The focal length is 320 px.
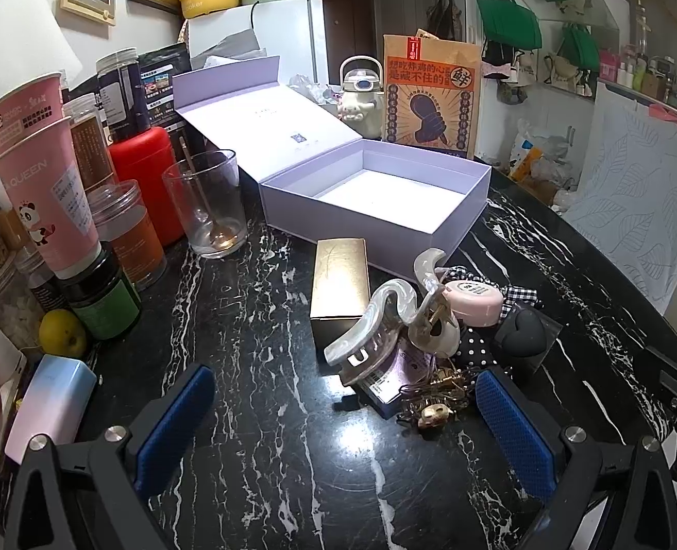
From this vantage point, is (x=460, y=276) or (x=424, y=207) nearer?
(x=460, y=276)

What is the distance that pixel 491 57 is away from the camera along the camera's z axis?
1.493 meters

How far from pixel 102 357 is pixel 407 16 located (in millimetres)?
3400

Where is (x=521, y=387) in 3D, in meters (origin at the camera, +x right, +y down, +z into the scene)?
(0.136, 0.084, 0.197)

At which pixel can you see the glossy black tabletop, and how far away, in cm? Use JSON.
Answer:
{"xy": [261, 446], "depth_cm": 18.2}

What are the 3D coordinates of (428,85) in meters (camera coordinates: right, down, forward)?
(0.136, -0.288, 0.404)

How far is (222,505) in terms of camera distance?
14.8 centimetres

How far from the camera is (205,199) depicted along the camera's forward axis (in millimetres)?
296

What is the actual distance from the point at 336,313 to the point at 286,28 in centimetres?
112.8

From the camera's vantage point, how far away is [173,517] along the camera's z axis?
13.6 cm

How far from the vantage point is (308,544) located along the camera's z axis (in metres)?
0.130

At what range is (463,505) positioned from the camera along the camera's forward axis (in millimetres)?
140

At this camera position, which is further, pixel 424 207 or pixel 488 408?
pixel 424 207

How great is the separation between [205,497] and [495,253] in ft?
1.157

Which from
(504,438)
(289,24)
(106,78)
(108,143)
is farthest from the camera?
(289,24)

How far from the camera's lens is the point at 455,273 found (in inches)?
10.25

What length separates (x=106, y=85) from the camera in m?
0.248

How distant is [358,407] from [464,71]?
0.460 m
